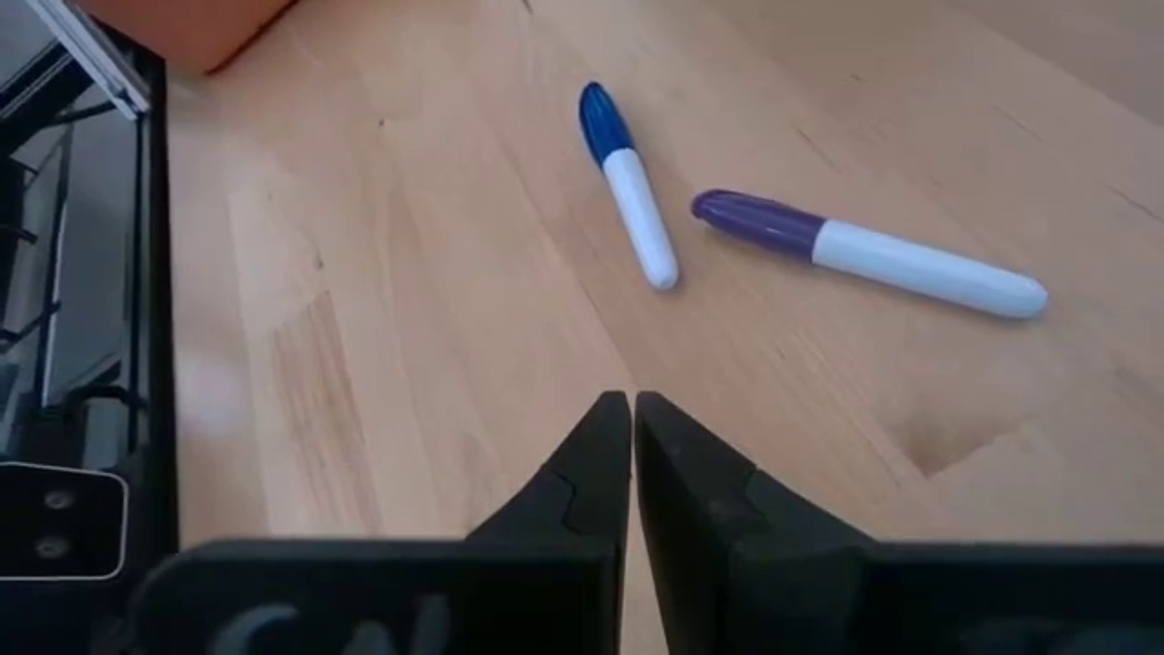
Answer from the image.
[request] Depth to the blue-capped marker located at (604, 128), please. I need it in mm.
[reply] 203 millimetres.
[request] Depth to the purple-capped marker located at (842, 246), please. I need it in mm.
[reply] 151 millimetres.
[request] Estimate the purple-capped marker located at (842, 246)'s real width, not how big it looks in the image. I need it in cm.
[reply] 1.1 centimetres.
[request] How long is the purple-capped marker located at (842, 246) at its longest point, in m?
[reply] 0.089 metres.
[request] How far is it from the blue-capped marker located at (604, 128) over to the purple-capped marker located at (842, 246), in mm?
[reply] 92 millimetres.
